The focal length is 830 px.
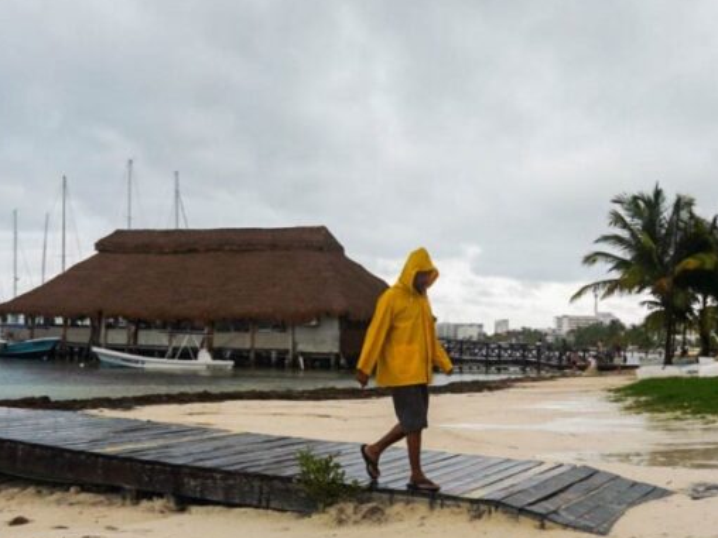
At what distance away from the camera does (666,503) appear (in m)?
6.20

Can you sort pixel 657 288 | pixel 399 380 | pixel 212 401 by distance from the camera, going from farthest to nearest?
pixel 657 288 → pixel 212 401 → pixel 399 380

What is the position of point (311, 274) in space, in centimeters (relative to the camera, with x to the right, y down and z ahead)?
(-288, 39, 5155)

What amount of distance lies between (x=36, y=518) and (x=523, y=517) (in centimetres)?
378

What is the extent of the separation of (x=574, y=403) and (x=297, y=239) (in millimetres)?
35876

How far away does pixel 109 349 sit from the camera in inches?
2193

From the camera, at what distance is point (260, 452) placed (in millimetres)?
7422

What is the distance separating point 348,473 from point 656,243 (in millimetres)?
33491

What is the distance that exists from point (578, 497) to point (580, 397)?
58.2 feet

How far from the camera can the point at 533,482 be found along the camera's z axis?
6190mm

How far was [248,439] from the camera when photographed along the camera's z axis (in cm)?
832

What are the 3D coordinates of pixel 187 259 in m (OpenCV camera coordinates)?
(-11.51, -0.61, 56.67)

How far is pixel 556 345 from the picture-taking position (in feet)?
244

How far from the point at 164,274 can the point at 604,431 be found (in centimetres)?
4569

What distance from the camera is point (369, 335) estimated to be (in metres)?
5.64

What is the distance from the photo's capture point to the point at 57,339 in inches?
2281

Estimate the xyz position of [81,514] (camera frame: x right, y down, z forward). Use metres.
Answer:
(-2.19, 1.95, 6.59)

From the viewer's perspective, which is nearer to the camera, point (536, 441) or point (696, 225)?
point (536, 441)

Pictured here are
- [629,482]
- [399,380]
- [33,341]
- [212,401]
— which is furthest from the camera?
[33,341]

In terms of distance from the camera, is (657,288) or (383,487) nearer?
(383,487)

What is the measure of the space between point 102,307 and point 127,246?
260 inches

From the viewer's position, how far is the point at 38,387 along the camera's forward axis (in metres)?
32.9

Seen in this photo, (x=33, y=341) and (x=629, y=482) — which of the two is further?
(x=33, y=341)
